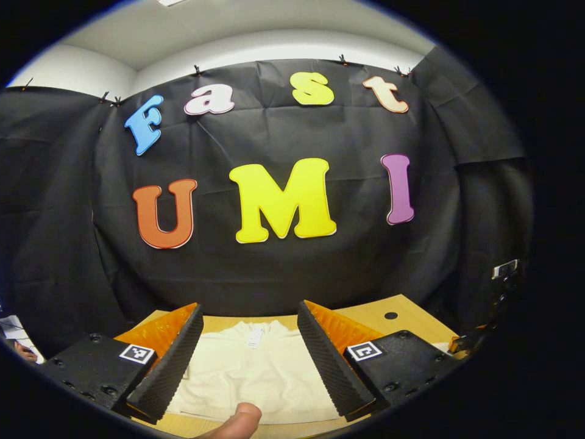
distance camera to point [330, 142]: 66.3 cm
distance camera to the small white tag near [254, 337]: 50.6 cm
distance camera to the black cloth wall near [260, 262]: 64.5 cm
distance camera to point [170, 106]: 61.7 cm
